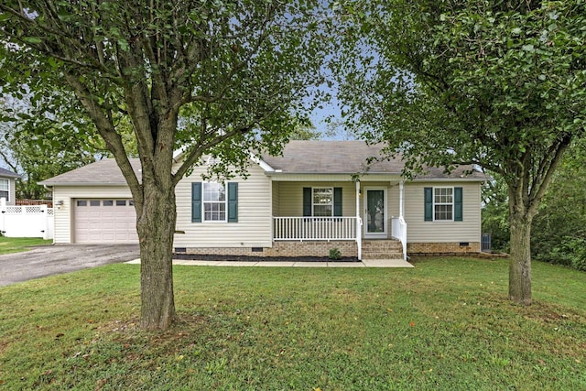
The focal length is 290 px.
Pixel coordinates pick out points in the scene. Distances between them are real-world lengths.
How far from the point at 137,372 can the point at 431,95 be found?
228 inches

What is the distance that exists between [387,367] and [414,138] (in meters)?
3.21

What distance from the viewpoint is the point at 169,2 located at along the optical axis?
3.01 m

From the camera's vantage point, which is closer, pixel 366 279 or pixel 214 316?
pixel 214 316

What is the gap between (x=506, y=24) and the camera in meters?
3.28

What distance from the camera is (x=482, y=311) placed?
4605 millimetres

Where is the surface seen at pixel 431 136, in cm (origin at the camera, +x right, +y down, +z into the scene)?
(205, -87, 436)

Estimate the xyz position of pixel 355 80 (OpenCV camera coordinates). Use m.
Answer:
(1.12, -2.06, 5.27)

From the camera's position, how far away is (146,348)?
3352 millimetres

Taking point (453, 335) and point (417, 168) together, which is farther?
point (417, 168)

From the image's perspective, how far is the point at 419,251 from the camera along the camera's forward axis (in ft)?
35.7

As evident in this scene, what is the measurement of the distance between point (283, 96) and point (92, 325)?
4.24 metres

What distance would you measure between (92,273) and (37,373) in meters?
5.02

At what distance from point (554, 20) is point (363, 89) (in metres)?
2.68

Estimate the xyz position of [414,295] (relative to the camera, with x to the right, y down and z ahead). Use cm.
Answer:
(228, 187, 552)

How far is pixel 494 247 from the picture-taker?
13008mm

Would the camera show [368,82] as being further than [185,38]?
Yes

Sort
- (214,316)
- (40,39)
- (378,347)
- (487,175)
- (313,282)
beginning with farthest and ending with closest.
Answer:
(487,175) → (313,282) → (214,316) → (378,347) → (40,39)

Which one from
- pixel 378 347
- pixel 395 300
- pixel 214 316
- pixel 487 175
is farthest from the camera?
pixel 487 175

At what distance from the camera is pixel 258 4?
149 inches

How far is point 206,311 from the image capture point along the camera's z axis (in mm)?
4562

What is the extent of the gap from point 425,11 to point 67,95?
544 cm

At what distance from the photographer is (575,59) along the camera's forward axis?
3582mm
